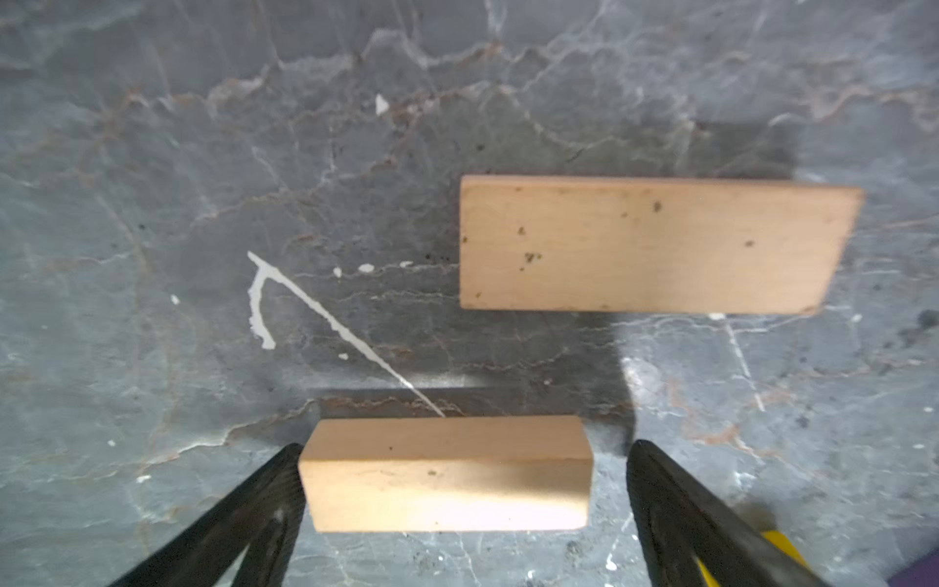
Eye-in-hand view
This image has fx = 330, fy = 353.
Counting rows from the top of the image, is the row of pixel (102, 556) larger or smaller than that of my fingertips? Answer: larger
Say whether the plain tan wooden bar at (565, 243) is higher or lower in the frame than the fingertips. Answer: higher
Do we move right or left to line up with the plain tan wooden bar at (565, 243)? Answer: right
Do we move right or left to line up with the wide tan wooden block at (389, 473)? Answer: left
